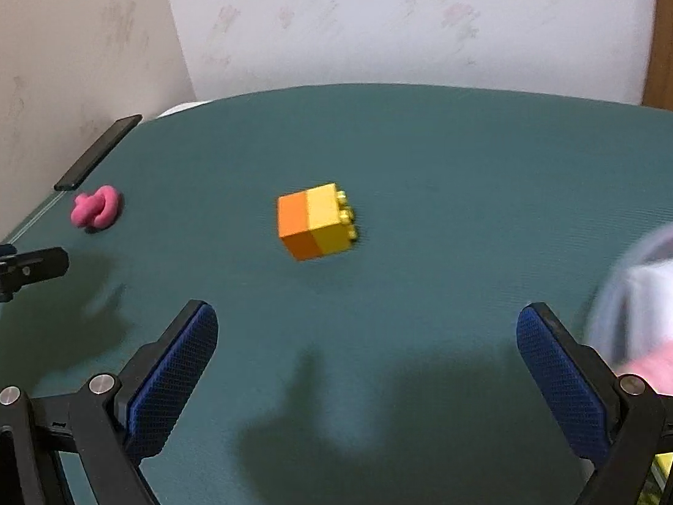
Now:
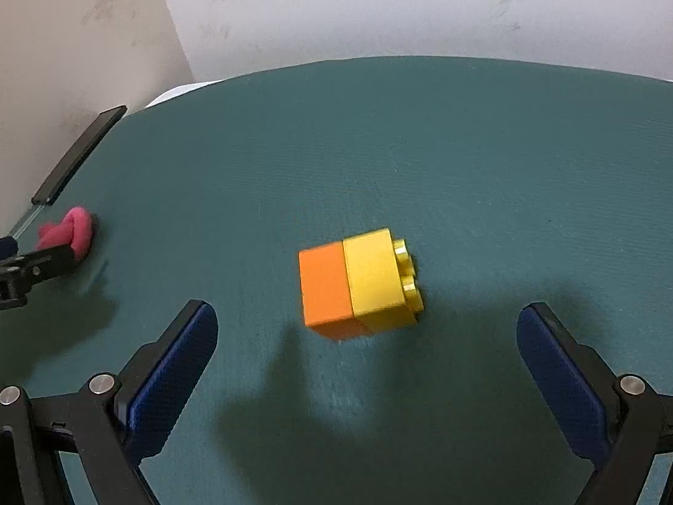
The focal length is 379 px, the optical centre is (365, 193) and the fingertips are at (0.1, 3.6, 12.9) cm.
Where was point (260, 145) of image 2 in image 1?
[253, 146]
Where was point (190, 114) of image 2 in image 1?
[195, 123]
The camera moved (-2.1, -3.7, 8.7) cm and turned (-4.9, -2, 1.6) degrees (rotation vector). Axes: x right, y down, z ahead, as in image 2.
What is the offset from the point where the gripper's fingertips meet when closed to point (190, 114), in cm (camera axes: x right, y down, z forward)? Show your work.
Same point in image 1: (195, 123)
Lens distortion: large, but it mostly cancels out here
Corrected for the turn = (195, 123) rotated by (4.9, 2, -1.6) degrees = (205, 95)
Parallax in y = 95 - 114 = -19 px
Pixels from centre = 95 - 193 = -98 px
Depth = (focal length · move down - pixels from centre · move ahead) / parallax = (379 · (-3.7) - (-98) · 8.7) / (-19) = (-1402.3 - (-852.6)) / (-19) = -549.7 / (-19) = 28.9 cm
Right of the camera ≈ -14.7 cm
Down from the camera ≈ -6.7 cm
From the fingertips = (right, down, depth) - fingertips = (-14.7, -6.7, 28.9) - (0.1, 3.6, 12.9) = (-14.8, -10.3, 16.0) cm
Between the fingers? no
